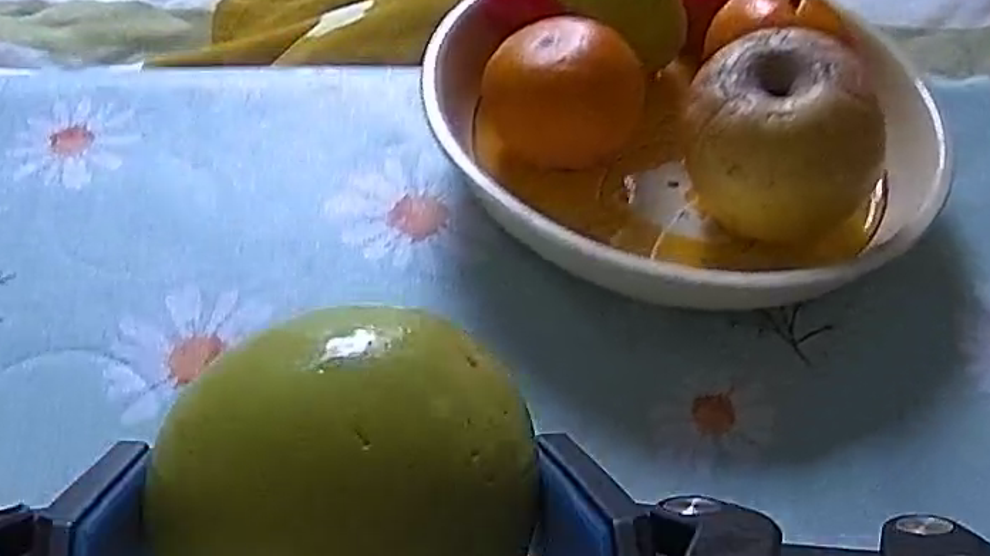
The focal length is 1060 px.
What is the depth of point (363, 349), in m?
0.13
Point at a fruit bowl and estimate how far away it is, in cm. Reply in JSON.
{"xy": [916, 177], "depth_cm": 35.1}
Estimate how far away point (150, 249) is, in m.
0.38
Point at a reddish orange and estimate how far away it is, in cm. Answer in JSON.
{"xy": [561, 93], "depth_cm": 36.1}
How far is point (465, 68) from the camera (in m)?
0.41
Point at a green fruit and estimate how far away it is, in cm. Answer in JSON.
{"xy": [340, 484], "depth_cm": 12.0}
